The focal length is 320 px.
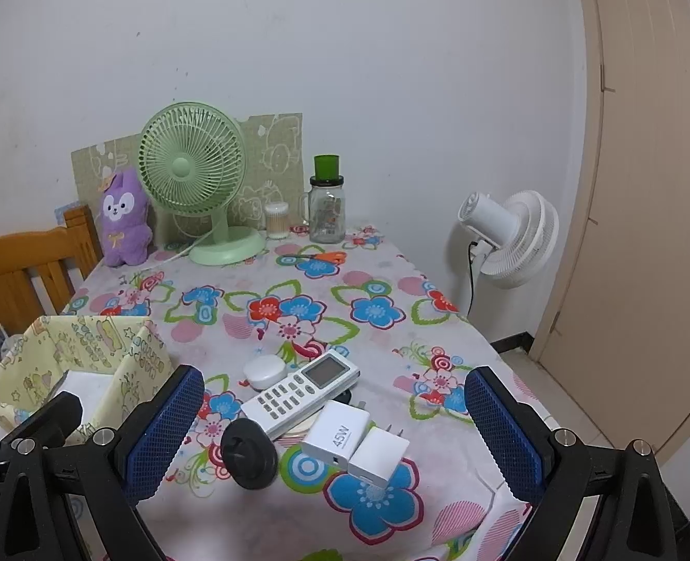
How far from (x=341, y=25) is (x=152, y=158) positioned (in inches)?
20.98

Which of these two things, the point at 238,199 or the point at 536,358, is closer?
the point at 238,199

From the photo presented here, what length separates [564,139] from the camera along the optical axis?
896 mm

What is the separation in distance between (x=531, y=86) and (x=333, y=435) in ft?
3.67

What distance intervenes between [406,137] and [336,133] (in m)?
0.19

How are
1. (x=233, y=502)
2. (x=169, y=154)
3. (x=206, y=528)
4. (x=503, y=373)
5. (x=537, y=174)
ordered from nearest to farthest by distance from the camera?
(x=206, y=528) → (x=233, y=502) → (x=503, y=373) → (x=169, y=154) → (x=537, y=174)

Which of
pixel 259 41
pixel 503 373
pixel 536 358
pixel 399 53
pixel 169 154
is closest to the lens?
pixel 503 373

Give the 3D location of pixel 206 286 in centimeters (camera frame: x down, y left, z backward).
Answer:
(1.2, 24.6, -53.0)

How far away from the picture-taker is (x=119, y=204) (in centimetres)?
56.2

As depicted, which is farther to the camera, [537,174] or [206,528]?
[537,174]

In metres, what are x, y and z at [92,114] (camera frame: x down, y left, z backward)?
(-0.396, 0.597, -0.500)

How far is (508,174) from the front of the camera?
2.960ft

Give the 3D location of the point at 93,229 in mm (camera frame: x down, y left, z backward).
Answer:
(-129, 637, -616)

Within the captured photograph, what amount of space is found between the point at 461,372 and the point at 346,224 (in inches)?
20.30

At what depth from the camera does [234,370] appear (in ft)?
1.18

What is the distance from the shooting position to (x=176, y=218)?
696 millimetres

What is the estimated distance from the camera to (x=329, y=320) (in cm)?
45.0

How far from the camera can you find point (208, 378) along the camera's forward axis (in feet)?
1.13

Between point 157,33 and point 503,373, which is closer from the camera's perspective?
point 503,373

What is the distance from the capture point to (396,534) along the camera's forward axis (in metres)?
0.19

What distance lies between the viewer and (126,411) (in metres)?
0.21

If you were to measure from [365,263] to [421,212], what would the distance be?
36.8 cm

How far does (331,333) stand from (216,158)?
0.34 metres
